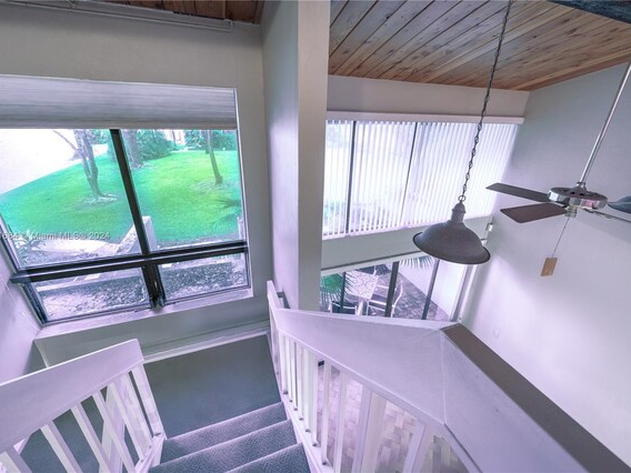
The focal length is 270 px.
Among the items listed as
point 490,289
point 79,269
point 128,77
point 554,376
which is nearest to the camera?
point 128,77

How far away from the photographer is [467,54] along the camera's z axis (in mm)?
2215

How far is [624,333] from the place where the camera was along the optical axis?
96.1 inches

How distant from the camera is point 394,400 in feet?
2.22

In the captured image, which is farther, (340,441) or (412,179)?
(412,179)

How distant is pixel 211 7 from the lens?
198 centimetres

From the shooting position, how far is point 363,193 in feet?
9.56

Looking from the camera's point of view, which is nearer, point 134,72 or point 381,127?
point 134,72

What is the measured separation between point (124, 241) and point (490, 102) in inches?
163

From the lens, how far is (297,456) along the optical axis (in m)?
1.53

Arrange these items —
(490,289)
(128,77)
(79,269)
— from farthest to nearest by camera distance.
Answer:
(490,289), (79,269), (128,77)

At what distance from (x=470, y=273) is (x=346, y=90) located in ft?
10.4

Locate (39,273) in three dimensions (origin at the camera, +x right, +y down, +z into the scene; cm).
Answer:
(-246, 33, 252)

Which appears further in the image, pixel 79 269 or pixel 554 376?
pixel 554 376

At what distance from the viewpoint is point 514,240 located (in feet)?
11.3

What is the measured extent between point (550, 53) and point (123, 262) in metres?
4.24

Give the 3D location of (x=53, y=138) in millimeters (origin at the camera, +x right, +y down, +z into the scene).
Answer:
(-2042, -770, 2206)

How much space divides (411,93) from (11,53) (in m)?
3.09

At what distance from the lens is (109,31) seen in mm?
1956

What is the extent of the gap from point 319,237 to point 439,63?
6.29 feet

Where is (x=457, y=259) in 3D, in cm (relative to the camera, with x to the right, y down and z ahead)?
(69, 11, 130)

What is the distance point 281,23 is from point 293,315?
1652 mm

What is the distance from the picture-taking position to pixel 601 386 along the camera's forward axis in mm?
2646
